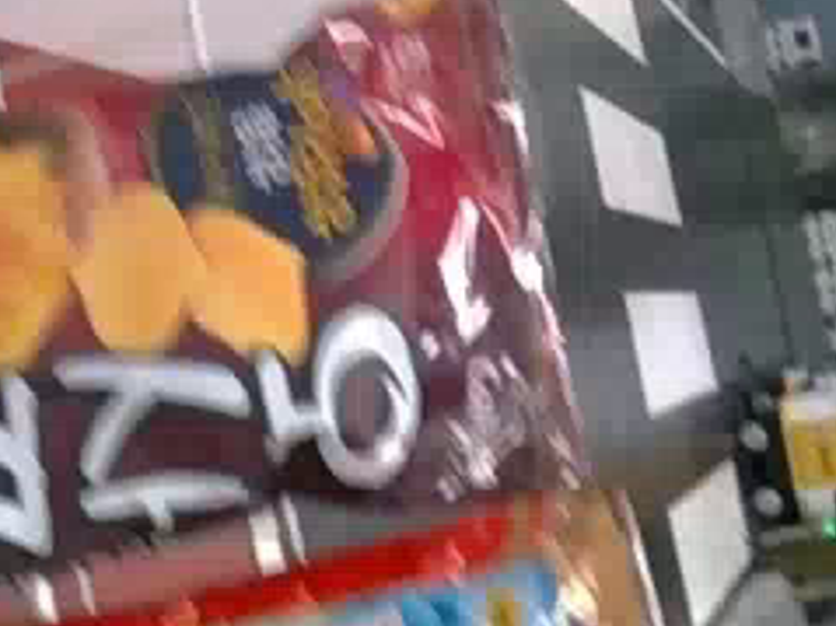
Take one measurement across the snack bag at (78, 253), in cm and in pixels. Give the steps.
Actual size ≈ 12.6 cm
Opposite edges: (53, 75), (122, 550)
Apparent size = √((122 - 53)² + (550 - 75)²) = 480 px
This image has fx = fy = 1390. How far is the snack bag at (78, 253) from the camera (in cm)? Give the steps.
Distance from the camera = focal length · actual size / apparent size = 1390 · 12.6 / 480 = 36.5 cm
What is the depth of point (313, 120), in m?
0.36
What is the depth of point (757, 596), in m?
6.34
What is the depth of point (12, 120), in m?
0.35
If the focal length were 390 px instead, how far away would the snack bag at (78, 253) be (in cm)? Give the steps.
Distance from the camera = focal length · actual size / apparent size = 390 · 12.6 / 480 = 10.2 cm
